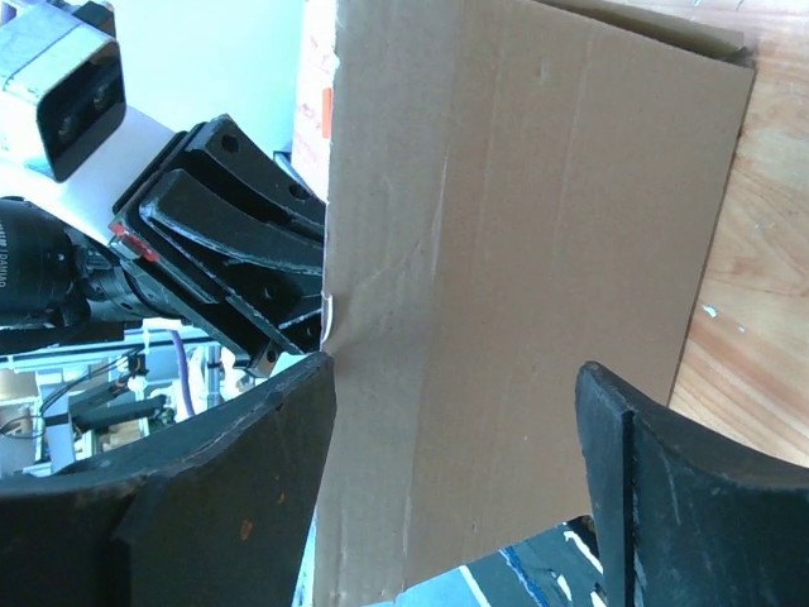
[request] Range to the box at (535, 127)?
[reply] The z-distance from the camera to the box at (535, 127) is 161 millimeters.
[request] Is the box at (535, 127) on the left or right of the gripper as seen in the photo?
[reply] The lateral correction needed for the box at (535, 127) is to the right.
